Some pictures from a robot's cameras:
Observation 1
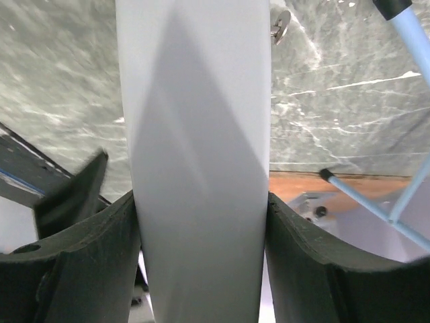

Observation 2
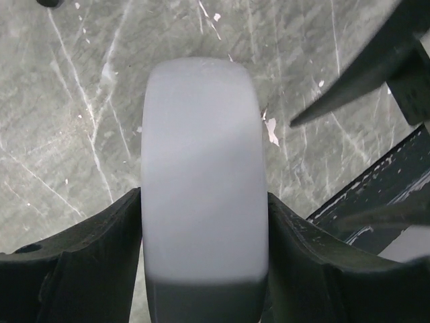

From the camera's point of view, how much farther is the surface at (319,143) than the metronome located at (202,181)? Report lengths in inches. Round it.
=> 9
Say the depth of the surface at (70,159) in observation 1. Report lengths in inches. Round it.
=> 15
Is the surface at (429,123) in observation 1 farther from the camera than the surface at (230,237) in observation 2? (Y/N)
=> Y.
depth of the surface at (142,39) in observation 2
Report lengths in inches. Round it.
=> 11
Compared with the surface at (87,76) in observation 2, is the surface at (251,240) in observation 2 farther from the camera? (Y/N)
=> N.
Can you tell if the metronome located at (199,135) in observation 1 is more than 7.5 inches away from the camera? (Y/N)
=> N.
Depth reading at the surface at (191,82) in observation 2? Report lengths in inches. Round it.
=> 5
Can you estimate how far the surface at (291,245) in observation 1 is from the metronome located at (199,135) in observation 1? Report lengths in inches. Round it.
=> 2
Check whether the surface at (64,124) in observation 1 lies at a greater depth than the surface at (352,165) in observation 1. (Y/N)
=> N.
